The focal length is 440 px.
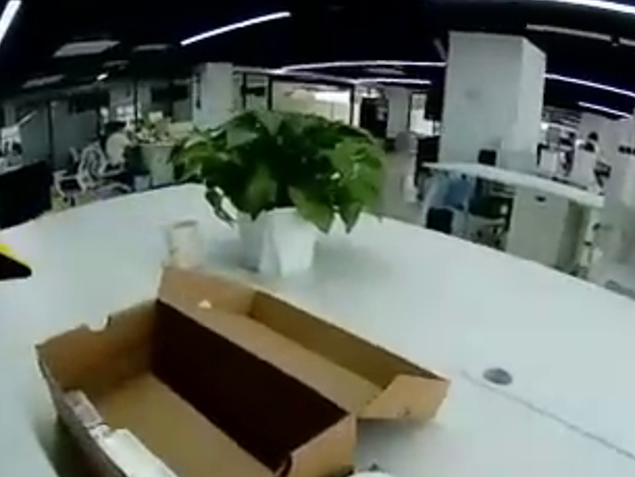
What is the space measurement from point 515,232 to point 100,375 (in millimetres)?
3156

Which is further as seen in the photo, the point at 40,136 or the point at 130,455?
the point at 40,136

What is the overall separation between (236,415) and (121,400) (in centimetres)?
14.4

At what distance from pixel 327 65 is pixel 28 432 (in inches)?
267.30

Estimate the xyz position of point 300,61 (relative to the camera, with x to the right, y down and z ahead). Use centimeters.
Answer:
(-26.0, -277.4, 640.7)

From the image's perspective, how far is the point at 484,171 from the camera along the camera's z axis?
3.62 m

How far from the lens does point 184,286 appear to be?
0.51m

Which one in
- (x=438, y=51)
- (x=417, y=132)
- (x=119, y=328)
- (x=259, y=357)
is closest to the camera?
(x=259, y=357)

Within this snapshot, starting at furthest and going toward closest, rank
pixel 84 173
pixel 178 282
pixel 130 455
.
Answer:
pixel 84 173
pixel 178 282
pixel 130 455

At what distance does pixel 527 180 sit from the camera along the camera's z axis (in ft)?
10.76

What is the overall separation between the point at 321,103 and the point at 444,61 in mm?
1934

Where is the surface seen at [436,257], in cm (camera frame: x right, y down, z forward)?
(26.6, 3.6, 96.8)

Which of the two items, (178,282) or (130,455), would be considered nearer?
(130,455)

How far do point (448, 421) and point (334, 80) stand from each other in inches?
265.16

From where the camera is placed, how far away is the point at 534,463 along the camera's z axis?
0.34 meters

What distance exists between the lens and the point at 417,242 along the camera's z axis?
3.530 ft

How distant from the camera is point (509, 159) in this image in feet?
16.48

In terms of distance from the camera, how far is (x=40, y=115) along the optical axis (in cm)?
548.2

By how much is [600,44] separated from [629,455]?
5984 mm

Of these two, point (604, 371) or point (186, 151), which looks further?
point (186, 151)

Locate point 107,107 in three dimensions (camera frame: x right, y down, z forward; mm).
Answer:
(-3174, -2234, 6104)

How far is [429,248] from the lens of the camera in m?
1.02

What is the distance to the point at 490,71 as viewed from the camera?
5.09 m
